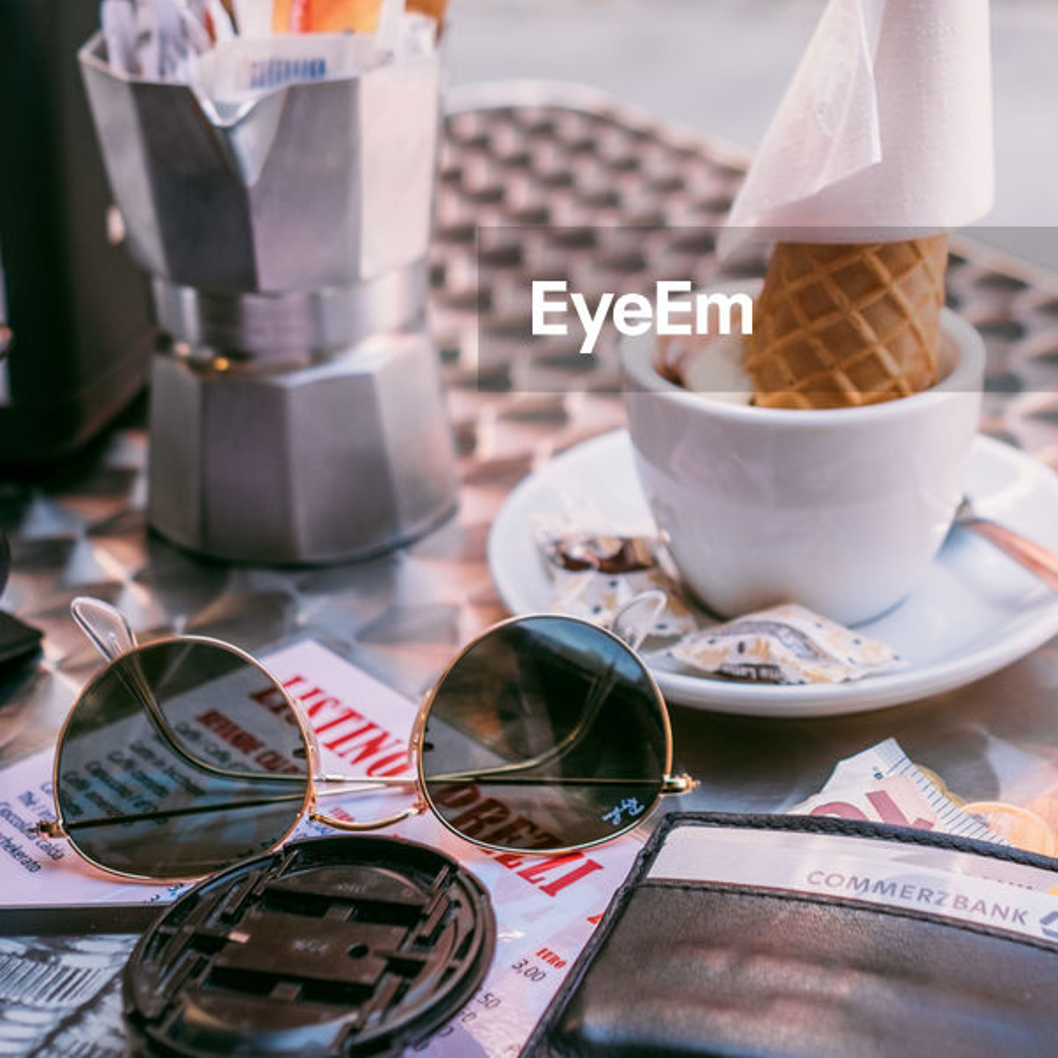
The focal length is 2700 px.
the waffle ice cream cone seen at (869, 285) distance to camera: 23.8 inches.
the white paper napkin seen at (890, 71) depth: 23.3 inches.
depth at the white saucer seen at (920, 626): 25.0 inches.
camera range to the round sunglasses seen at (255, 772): 22.5 inches.
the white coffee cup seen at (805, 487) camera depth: 23.8 inches.
